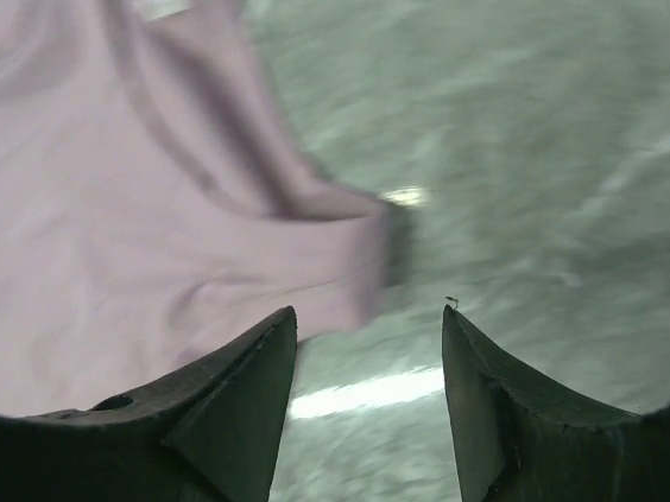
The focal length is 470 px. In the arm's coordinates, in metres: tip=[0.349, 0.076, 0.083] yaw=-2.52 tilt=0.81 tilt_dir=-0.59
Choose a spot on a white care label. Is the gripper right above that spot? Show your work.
White care label: pixel (158, 7)
Going straight down, the gripper lands at: (429, 284)
Gap right in the picture ≈ -0.147 m
Gap up in the picture ≈ 0.140 m
Picture right, in the arm's axes = (cos(yaw), sin(yaw)) = (cos(-2.52), sin(-2.52)) = (-0.813, -0.582)
Picture up, in the arm's axes = (-sin(yaw), cos(yaw)) = (0.582, -0.813)
Move = gap right * picture right + gap up * picture up = -0.147 * (-0.813, -0.582) + 0.140 * (0.582, -0.813) = (0.201, -0.028) m
New position = tip + move = (0.349, 0.076) + (0.201, -0.028) = (0.550, 0.048) m
Distance to move = sqrt(0.201^2 + (-0.028)^2) = 0.203 m
Lined up (within 0.02 m)? 0.203 >= 0.02, so no
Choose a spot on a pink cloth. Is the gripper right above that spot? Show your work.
Pink cloth: pixel (164, 215)
Going straight down, the gripper lands at: (429, 284)
Gap right in the picture ≈ -0.153 m
Gap up in the picture ≈ 0.031 m
Picture right, in the arm's axes = (cos(yaw), sin(yaw)) = (cos(-2.52), sin(-2.52)) = (-0.813, -0.582)
Picture up, in the arm's axes = (-sin(yaw), cos(yaw)) = (0.582, -0.813)
Move = gap right * picture right + gap up * picture up = -0.153 * (-0.813, -0.582) + 0.031 * (0.582, -0.813) = (0.142, 0.064) m
New position = tip + move = (0.349, 0.076) + (0.142, 0.064) = (0.491, 0.140) m
Distance to move = sqrt(0.142^2 + 0.064^2) = 0.156 m
Lined up (within 0.02 m)? 0.156 >= 0.02, so no
